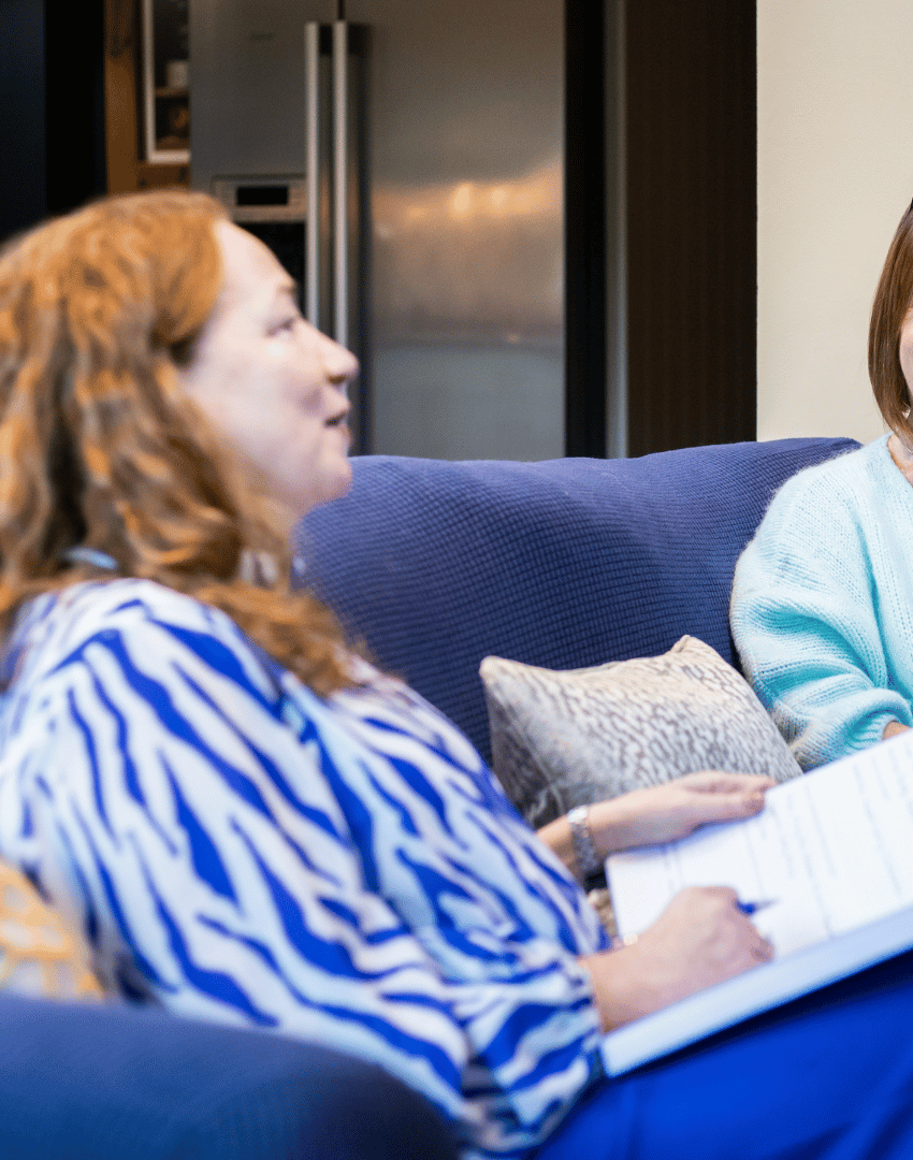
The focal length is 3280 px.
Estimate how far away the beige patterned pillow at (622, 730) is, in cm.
265.6
